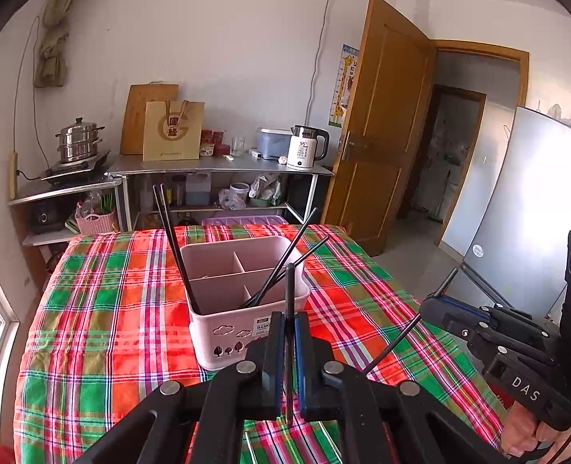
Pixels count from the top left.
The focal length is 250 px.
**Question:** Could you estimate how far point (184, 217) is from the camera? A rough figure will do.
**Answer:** 152 centimeters.

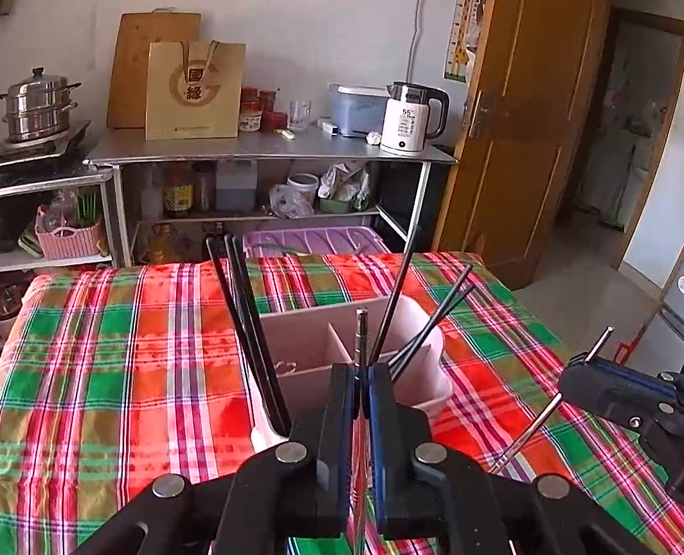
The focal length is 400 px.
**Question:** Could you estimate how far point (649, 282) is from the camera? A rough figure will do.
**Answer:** 222 centimeters.

